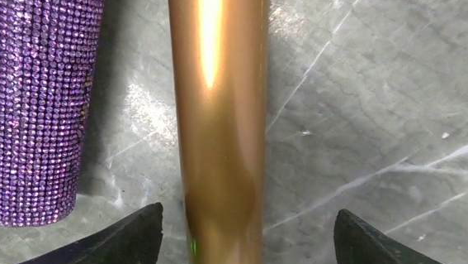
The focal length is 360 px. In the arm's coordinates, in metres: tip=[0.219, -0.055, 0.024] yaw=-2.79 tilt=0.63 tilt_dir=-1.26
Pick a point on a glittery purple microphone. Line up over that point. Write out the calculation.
Glittery purple microphone: at (38, 7)
Spot straight below the gripper: (247, 213)
Offset right in the image ≈ -0.065 m
Offset up in the image ≈ 0.076 m
Image right, in the arm's axes = (cos(yaw), sin(yaw)) = (cos(-2.79), sin(-2.79)) = (-0.939, -0.344)
Image up, in the arm's axes = (-sin(yaw), cos(yaw)) = (0.344, -0.939)
Move = offset right * image right + offset up * image up = -0.065 * (-0.939, -0.344) + 0.076 * (0.344, -0.939) = (0.087, -0.049) m
Target = tip + move = (0.219, -0.055) + (0.087, -0.049) = (0.306, -0.104) m
Distance to move = sqrt(0.087^2 + (-0.049)^2) = 0.100 m
Lined up before the move (within 0.02 m)? 0.100 >= 0.02, so no
